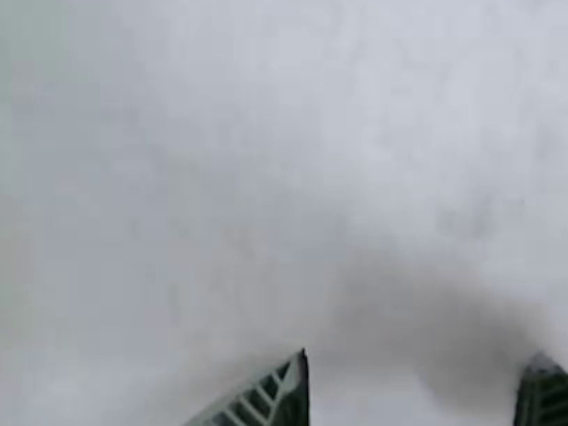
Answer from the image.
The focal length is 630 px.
How much distance separates the camera from the point at (226, 39), in cm? Format: JSON
Answer:
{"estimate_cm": 11.7}
how far between the point at (205, 111) and the point at (360, 219)
Measure in cm. Format: JSON
Answer:
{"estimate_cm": 3.5}
How far away does the point at (279, 288) sit from the point where this was shot, in cm? Format: JSON
Answer:
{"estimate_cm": 12.5}
